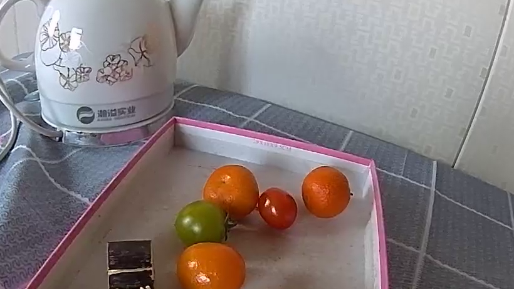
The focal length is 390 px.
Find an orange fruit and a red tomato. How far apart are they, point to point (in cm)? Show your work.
Orange fruit: at (209, 271), depth ≈ 21.2 cm
Red tomato: at (279, 208), depth ≈ 26.9 cm
Difference across the image ≈ 5.8 cm
Depth difference = 26.9 − 21.2 = 5.7 cm
Straight-line distance = √(difference across the image² + depth difference²) = √(5.8² + 5.7²) = 8.1 cm
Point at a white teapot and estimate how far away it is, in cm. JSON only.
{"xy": [108, 41], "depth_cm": 30.7}
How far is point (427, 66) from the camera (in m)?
0.36
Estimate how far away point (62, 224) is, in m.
0.26
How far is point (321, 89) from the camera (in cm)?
44.0
